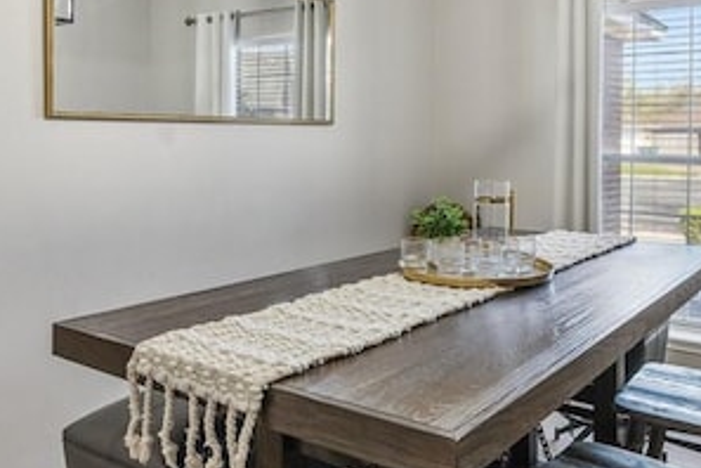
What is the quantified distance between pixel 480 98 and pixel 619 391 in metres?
2.33

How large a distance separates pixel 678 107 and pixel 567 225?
2.67 ft

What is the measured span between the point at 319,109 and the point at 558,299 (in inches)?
76.5

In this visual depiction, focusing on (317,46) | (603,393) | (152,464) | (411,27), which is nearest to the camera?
(152,464)

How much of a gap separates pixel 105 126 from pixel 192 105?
407mm

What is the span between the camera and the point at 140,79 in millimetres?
2794

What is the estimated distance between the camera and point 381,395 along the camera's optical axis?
1258mm

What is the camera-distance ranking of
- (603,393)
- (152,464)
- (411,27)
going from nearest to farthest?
(152,464), (603,393), (411,27)

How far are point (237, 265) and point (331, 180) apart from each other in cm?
72

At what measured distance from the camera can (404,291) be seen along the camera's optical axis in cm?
196

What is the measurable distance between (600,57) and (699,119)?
0.57 meters

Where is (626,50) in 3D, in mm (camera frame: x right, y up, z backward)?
(1449, 958, -3670)

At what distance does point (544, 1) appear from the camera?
385 centimetres

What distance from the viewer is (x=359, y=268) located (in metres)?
2.30

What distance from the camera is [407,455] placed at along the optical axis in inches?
44.8

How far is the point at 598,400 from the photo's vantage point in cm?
228

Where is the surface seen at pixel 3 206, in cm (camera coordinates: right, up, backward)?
(-110, 10, -244)

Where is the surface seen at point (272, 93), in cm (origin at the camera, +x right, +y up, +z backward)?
(-35, 64, -331)

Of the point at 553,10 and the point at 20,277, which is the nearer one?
the point at 20,277

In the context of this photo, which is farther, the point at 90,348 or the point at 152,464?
the point at 152,464

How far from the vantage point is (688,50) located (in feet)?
11.5

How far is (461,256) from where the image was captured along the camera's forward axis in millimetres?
2160
